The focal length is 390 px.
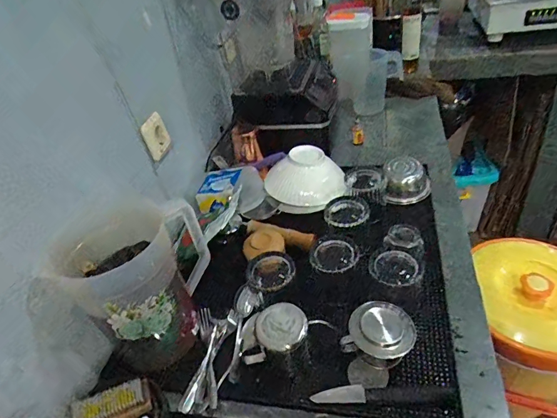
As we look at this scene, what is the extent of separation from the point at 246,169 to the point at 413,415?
58.9cm

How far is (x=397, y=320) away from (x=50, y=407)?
512 millimetres

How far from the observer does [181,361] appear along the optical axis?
64.0 centimetres

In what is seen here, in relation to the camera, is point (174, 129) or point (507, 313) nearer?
point (507, 313)

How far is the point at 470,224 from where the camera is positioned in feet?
6.692

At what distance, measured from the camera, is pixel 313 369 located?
0.576 m

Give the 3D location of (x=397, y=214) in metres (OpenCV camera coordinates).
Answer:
(0.259, 0.013, 0.845)

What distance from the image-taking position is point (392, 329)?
557 millimetres

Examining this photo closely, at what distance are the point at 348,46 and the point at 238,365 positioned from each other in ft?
3.248

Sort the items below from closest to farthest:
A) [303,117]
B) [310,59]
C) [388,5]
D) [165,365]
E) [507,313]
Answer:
1. [165,365]
2. [507,313]
3. [303,117]
4. [310,59]
5. [388,5]

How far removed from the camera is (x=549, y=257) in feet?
2.799

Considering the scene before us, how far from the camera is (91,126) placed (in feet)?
2.182

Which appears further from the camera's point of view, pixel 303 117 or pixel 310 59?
pixel 310 59

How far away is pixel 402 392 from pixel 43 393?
0.505 metres

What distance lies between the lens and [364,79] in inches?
47.73

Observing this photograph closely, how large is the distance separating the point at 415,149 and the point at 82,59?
119.1cm

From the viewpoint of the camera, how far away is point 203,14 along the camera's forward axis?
0.895m

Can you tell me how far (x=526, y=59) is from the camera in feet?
4.818

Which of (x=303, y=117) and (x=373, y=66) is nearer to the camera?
(x=303, y=117)

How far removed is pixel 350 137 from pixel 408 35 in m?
0.543

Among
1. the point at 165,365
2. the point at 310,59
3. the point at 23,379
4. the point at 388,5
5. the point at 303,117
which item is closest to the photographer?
the point at 23,379

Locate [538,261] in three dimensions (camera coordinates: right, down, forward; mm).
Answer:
(563, 113, 843)

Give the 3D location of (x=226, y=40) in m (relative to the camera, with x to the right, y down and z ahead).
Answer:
(-0.124, -0.402, 0.926)
